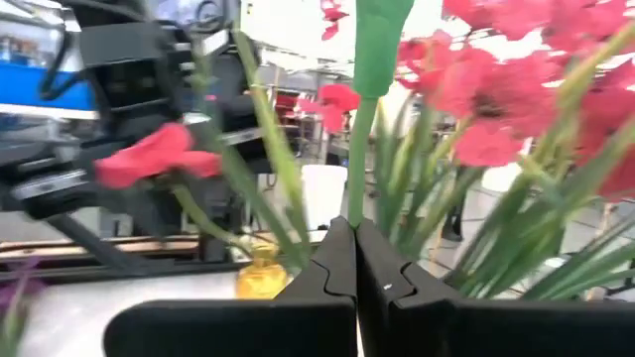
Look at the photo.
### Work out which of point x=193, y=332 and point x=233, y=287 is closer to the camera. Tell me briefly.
Point x=193, y=332, by the look of it.

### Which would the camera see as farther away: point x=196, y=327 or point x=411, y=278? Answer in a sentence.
Point x=411, y=278 lies farther out.

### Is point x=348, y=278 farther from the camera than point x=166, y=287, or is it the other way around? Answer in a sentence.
The farther one is point x=166, y=287.

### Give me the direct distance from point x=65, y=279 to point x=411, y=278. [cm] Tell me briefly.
Around 58.1 centimetres, point to point.

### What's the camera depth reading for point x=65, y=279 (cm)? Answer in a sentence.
It's about 47.1 centimetres away.

